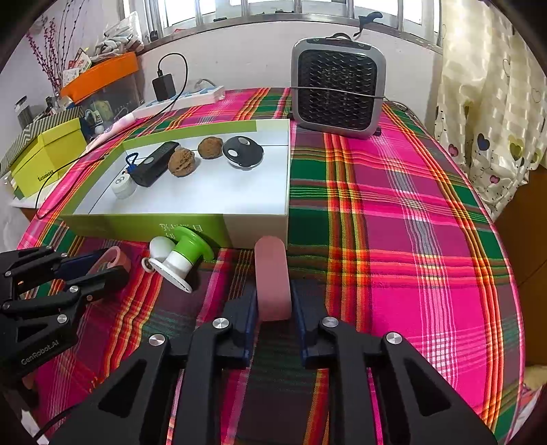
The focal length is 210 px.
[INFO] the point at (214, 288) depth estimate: 5.1 in
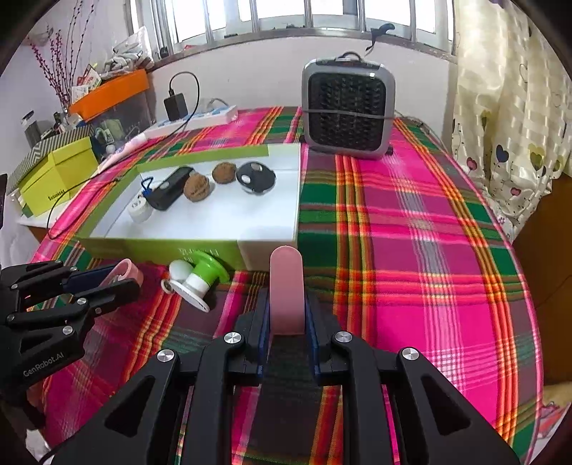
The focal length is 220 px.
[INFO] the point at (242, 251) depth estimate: 5.8 in
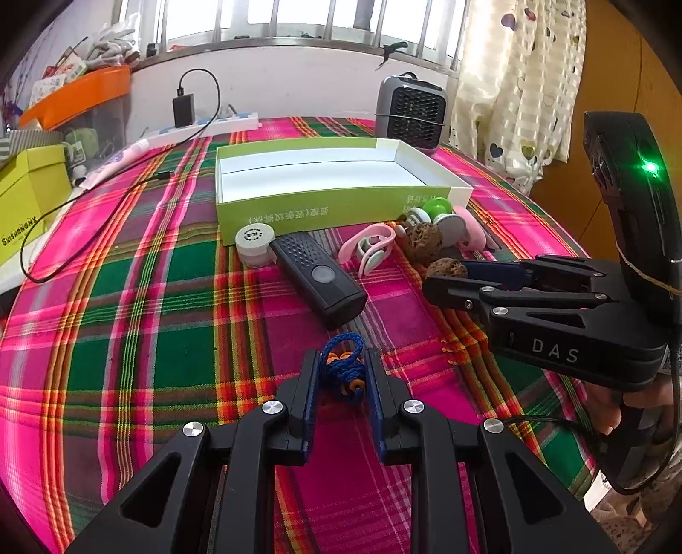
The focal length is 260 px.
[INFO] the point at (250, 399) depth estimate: 4.4 in
